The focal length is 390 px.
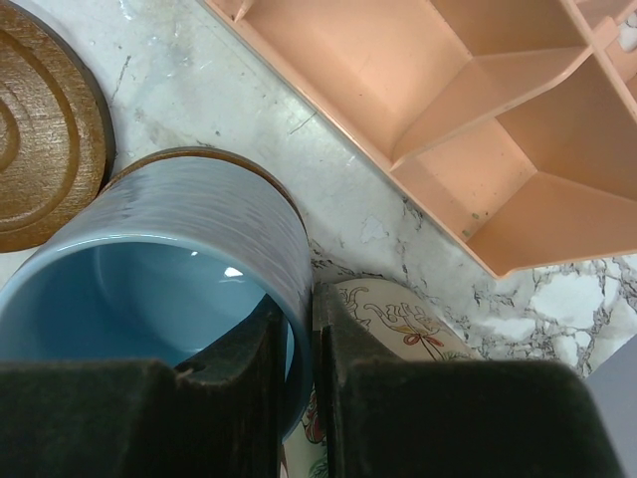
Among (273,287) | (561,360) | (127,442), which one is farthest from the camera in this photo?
(561,360)

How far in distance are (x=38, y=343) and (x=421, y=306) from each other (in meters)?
0.164

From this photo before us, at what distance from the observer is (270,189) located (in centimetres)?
16.4

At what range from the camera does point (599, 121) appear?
13.4 cm

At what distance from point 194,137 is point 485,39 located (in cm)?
13.0

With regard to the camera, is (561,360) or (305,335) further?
(561,360)

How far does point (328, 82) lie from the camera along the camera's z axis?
0.158 m

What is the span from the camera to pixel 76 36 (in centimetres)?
16.1

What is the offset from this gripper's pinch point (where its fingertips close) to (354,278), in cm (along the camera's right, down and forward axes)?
(2.7, 0.3, 7.6)

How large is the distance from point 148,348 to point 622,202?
21.0 cm

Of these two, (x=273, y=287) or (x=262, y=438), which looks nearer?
(x=262, y=438)

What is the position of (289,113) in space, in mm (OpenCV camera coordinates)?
(-15, -61, 186)

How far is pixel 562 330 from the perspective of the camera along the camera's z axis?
26.7 cm

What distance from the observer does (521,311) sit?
254 millimetres

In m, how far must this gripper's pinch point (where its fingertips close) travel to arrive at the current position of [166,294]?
0.066

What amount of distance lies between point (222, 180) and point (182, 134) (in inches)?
2.23

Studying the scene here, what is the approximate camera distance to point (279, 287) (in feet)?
0.353

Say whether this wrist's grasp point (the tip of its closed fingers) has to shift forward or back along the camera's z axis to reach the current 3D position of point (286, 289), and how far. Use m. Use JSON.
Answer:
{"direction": "back", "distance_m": 0.038}

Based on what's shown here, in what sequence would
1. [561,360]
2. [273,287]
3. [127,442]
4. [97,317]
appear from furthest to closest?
[561,360], [97,317], [273,287], [127,442]

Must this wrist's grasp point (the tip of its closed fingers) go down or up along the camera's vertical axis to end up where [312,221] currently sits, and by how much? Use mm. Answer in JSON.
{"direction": "up", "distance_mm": 28}

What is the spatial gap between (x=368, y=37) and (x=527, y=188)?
0.123 meters

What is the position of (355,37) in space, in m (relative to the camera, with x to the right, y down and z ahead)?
(0.014, -0.081, 0.154)

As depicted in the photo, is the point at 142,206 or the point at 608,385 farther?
the point at 608,385

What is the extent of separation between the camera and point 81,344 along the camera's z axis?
139mm

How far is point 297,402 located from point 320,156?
0.390ft

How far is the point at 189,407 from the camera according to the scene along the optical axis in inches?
1.70

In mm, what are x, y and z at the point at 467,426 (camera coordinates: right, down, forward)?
(12, 15, 31)
